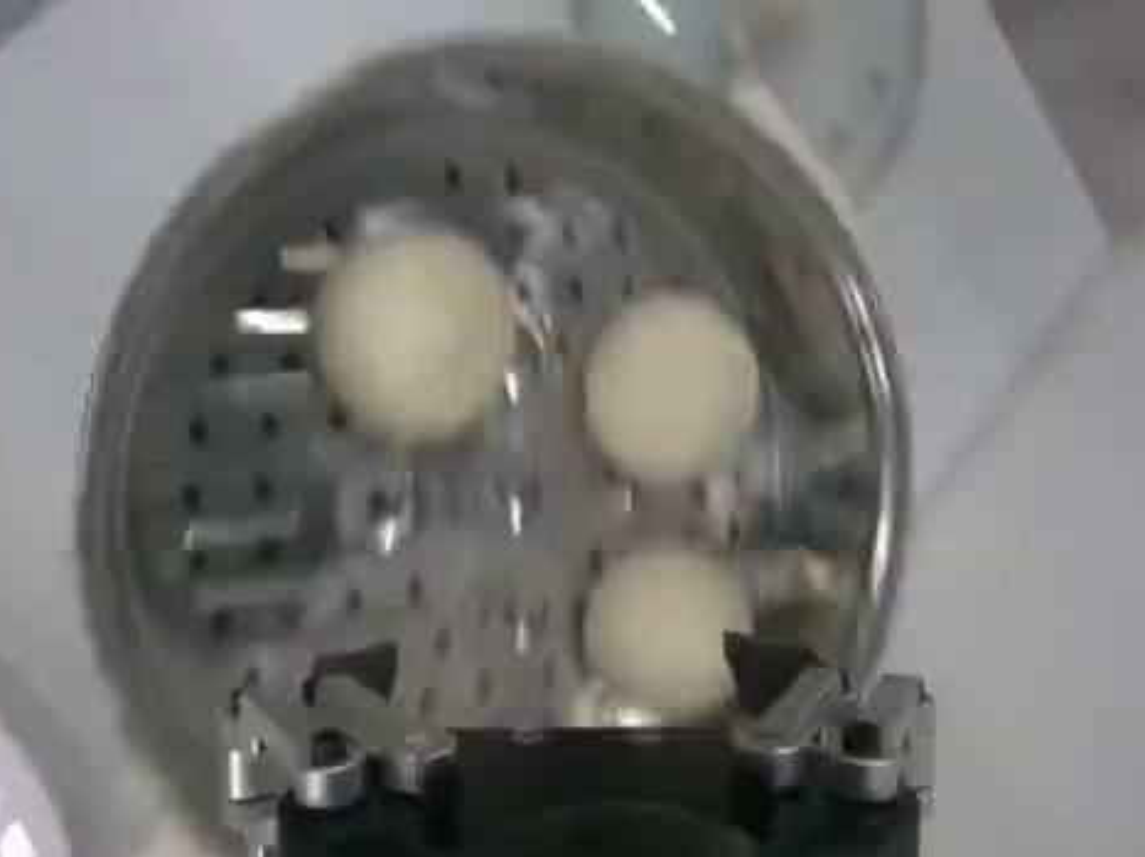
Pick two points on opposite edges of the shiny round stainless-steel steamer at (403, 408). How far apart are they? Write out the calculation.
Real span ≈ 28.7 cm
Edge pixels: (87, 465), (882, 322)
Apparent span = √((882 − 87)² + (465 − 322)²) = 808 px
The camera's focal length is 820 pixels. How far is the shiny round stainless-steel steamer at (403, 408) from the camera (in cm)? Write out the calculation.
Depth = focal length × real span ÷ apparent span = 820 × 28.7 ÷ 808 = 29.1 cm
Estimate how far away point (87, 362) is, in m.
0.406
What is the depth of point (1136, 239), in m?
0.684
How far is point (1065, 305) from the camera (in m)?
0.672
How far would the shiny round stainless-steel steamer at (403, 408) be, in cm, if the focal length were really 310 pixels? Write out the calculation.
Depth = focal length × real span ÷ apparent span = 310 × 28.7 ÷ 808 = 11.0 cm
